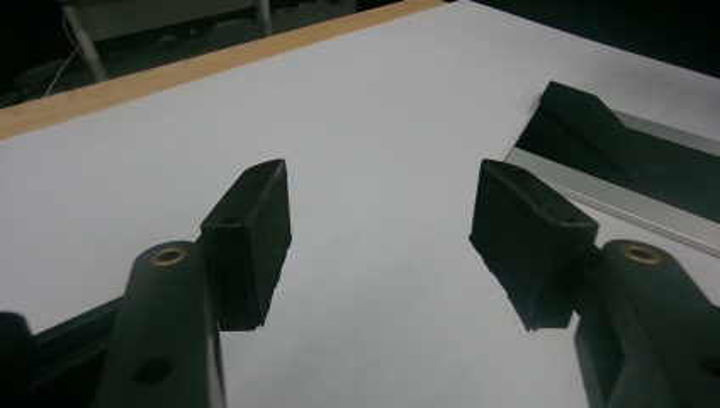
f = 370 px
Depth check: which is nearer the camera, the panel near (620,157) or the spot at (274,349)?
spot at (274,349)
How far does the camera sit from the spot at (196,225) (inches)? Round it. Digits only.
10
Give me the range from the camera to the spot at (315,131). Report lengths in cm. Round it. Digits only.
33
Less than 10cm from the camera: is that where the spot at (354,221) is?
no
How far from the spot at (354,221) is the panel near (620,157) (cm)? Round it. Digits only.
25
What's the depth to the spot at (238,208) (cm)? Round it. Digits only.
8
